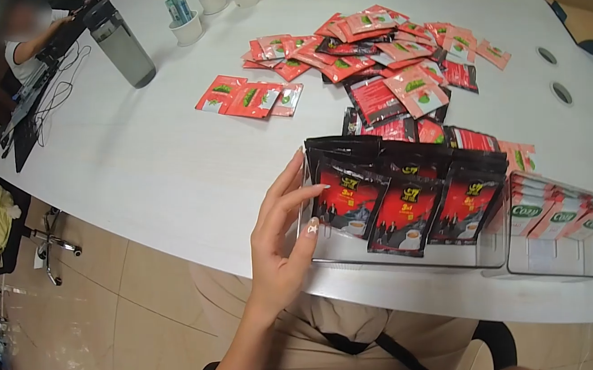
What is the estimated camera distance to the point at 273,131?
37.6 cm

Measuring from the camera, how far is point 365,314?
18.25 inches

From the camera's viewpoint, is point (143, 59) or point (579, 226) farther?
point (143, 59)

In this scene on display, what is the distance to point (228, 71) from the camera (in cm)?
44.8

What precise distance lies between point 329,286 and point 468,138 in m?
0.26

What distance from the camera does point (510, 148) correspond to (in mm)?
307

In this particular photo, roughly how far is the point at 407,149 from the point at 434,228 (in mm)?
99

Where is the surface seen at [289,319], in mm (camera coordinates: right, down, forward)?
(-16, 227, 431)

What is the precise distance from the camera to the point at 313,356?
0.40 meters

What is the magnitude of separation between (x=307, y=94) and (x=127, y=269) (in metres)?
1.31

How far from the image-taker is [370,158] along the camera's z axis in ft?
0.79

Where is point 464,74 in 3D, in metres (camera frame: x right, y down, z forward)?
(0.261, -0.187, 0.361)

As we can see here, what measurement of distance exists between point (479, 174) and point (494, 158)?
0.02 metres

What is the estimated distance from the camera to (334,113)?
370mm

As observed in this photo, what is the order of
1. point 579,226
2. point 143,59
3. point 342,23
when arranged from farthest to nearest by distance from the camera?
point 143,59 > point 342,23 > point 579,226

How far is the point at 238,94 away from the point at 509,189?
0.39 metres

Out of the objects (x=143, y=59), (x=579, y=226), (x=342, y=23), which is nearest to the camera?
(x=579, y=226)

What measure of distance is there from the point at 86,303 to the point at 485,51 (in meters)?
1.99

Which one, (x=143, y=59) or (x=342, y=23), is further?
(x=143, y=59)

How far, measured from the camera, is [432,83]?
333 millimetres

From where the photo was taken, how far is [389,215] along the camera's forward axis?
26.5 cm

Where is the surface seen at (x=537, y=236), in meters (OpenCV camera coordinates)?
(0.304, 0.058, 0.246)
